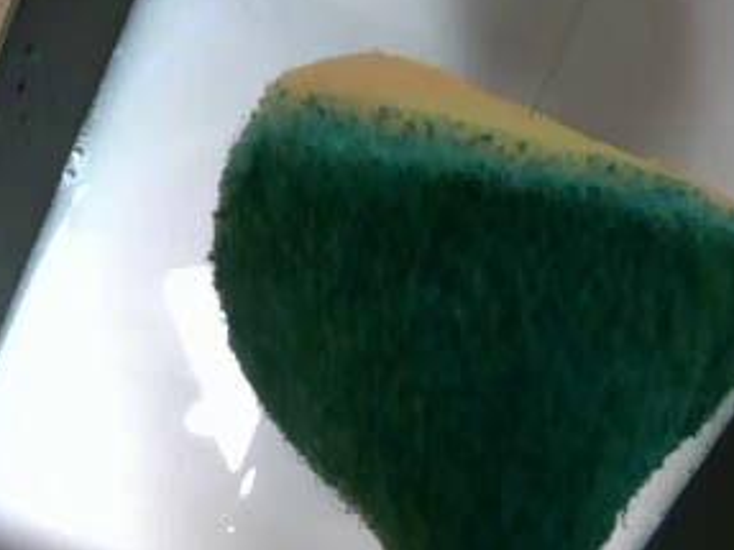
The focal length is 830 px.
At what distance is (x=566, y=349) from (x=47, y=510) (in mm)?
195

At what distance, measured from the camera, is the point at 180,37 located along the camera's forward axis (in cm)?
18.8

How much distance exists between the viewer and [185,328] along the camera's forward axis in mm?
208

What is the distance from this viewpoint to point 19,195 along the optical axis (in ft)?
0.603

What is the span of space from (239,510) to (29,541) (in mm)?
54

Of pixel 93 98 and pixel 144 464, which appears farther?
pixel 144 464

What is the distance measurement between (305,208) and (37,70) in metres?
0.115

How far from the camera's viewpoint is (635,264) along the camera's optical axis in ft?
0.211

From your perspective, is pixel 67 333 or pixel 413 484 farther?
pixel 67 333

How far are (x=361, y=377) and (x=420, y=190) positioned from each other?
16 millimetres

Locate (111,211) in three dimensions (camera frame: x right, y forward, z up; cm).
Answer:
(-5.7, 20.0, 1.5)

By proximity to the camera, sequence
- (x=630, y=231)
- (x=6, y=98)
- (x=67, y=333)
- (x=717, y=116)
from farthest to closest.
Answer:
1. (x=67, y=333)
2. (x=717, y=116)
3. (x=6, y=98)
4. (x=630, y=231)

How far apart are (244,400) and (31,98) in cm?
8.6

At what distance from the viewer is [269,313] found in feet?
0.239

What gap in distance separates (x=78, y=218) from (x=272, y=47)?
6.0 cm

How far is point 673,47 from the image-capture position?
18.1 cm

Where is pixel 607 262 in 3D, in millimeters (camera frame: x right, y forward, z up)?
(19, 64, 1)

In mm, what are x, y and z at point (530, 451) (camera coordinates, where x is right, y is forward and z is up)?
(13, 66, -14)

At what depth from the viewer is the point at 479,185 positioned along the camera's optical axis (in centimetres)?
6.4

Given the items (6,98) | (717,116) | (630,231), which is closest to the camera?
(630,231)

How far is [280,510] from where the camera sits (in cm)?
22.2

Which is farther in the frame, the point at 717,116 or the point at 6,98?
the point at 717,116

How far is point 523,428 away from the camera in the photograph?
0.216 ft
